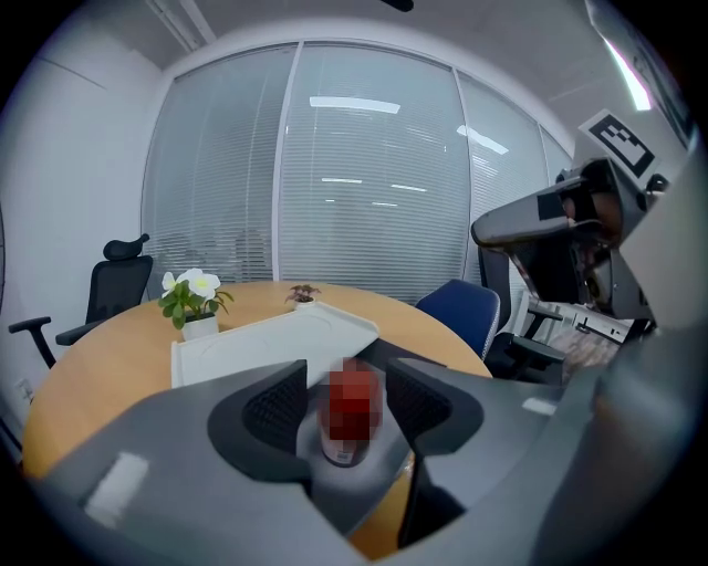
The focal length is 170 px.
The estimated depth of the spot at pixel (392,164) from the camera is 0.771 m.
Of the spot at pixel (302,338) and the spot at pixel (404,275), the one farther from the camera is the spot at pixel (404,275).
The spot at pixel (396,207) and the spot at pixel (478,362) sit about 0.795 m from each other.
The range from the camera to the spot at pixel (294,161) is 0.720 m.
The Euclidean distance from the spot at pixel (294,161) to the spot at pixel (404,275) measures 0.849 m.
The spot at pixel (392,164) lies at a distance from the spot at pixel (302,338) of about 0.947 m.
